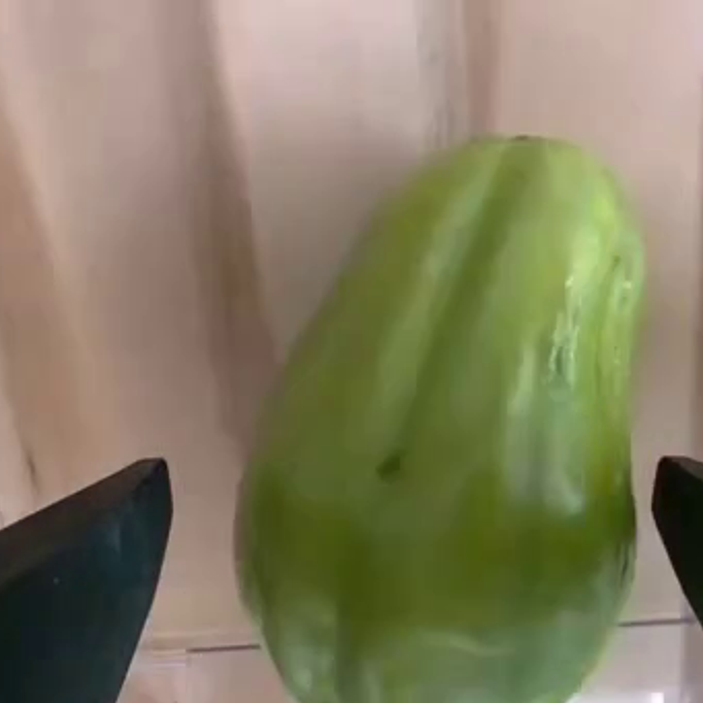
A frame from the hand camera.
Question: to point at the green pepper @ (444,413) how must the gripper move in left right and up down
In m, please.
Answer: 0.001 m right and 0.019 m up

